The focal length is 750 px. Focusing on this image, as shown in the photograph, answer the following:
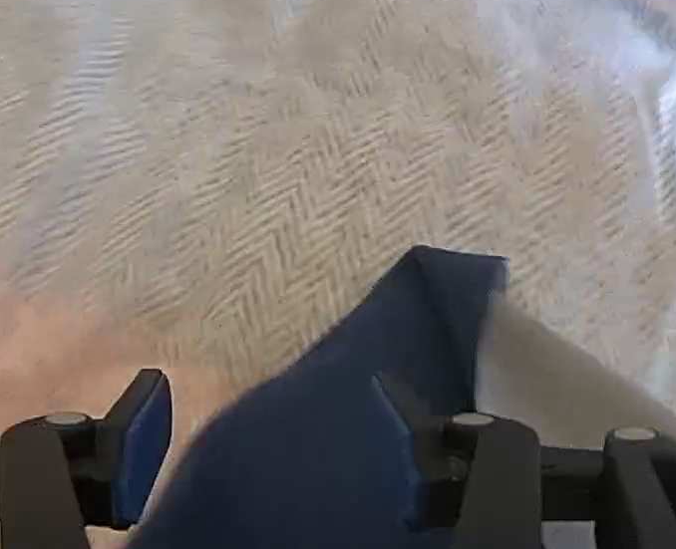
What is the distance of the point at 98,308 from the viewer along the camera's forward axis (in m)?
0.235

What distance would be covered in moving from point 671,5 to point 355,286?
0.217 metres

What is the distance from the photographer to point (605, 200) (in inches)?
9.95

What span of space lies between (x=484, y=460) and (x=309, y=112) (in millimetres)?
202

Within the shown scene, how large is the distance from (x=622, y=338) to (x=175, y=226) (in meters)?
0.154

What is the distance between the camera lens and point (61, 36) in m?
0.274

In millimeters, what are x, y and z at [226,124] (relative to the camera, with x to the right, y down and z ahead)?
(-41, -56, 269)

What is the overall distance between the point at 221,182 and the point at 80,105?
65mm

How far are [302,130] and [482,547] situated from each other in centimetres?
21.4

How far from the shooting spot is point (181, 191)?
0.838 feet

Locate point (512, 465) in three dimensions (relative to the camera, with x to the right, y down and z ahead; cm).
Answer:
(2.2, 2.4, 8.9)

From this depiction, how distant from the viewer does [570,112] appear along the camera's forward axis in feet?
0.883

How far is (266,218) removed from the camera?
252mm

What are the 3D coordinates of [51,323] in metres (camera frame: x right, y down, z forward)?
(-0.093, 0.017, 0.231)

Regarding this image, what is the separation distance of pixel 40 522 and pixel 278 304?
0.551ft

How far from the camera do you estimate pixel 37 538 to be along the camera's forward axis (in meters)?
0.069

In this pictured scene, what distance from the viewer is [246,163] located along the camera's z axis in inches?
10.29

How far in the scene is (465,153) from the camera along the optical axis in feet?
0.853
